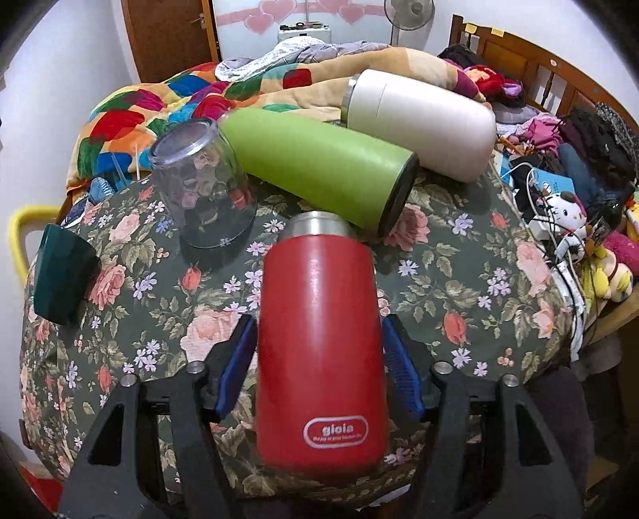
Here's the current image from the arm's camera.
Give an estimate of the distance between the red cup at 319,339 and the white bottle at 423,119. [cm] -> approx 18.8 cm
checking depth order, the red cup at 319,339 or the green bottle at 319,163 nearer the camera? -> The red cup is in front.
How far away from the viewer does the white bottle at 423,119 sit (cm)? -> 17.0 cm from the camera.
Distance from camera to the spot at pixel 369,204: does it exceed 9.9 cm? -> Yes.
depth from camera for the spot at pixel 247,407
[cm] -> Somewhere near 12.6 cm.
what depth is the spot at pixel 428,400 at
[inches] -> Depth: 2.4 in.
